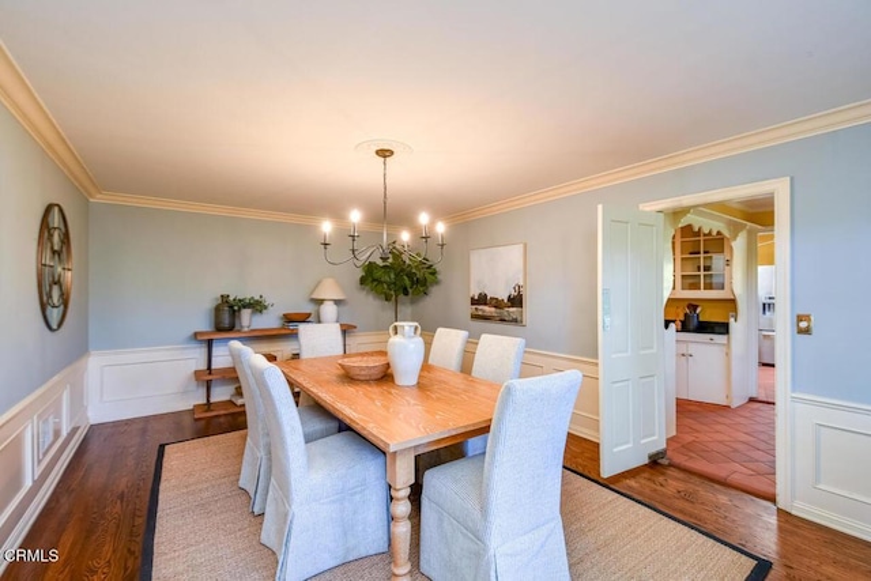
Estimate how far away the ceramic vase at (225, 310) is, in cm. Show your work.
Edge pixels: (224, 293), (224, 331)
Actual size ≈ 40.5 cm
Apparent size = 331 − 293 = 38 px
Focal length ≈ 390 px
Depth = focal length × actual size / apparent size = 390 × 40.5 / 38 = 415.7 cm
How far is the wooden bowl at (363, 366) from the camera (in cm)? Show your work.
Edge pixels: (338, 364), (389, 364)
Actual size ≈ 32.5 cm
Apparent size = 389 − 338 = 51 px
Depth = focal length × actual size / apparent size = 390 × 32.5 / 51 = 248.5 cm
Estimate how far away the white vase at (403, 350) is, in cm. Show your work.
Edge pixels: (405, 321), (405, 387)
Actual size ≈ 39.5 cm
Apparent size = 387 − 321 = 66 px
Depth = focal length × actual size / apparent size = 390 × 39.5 / 66 = 233.4 cm
